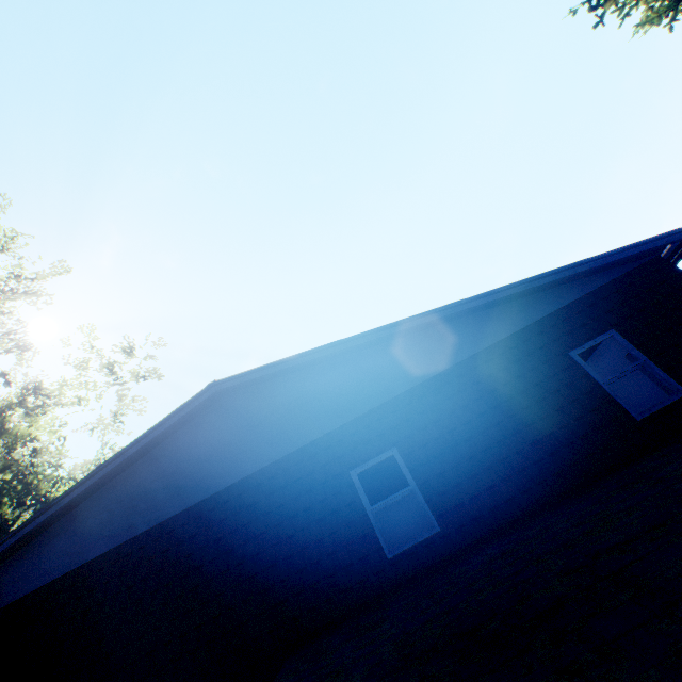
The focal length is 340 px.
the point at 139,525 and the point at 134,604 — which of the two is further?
the point at 139,525

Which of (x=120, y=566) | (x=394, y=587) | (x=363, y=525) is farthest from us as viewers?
(x=120, y=566)

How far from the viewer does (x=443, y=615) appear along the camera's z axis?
13.3 feet

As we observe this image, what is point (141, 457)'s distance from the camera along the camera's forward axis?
315 inches

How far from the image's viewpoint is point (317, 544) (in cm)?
625

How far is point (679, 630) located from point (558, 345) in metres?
5.61

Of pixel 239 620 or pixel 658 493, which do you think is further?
pixel 239 620

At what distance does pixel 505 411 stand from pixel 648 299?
3884 millimetres

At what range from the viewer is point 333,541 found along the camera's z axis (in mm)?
6207

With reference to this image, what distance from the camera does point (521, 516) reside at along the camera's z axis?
18.8 ft

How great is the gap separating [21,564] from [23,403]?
1510cm

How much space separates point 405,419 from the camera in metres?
7.01

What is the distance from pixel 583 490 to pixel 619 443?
3.61 ft

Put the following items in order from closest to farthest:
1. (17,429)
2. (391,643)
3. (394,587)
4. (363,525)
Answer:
(391,643) < (394,587) < (363,525) < (17,429)

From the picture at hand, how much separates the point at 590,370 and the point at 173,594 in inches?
356

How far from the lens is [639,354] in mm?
6543

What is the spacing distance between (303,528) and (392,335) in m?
4.26

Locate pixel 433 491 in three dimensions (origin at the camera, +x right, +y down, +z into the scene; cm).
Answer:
(168, 275, 622)

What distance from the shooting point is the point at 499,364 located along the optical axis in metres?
7.11

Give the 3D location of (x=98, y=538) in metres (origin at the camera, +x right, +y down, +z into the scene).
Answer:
(-5.19, 4.23, 7.30)

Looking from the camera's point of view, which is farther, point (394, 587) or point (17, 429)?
point (17, 429)

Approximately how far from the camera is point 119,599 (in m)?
6.59

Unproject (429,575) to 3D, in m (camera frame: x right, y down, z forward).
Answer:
(1.45, 3.84, 5.57)
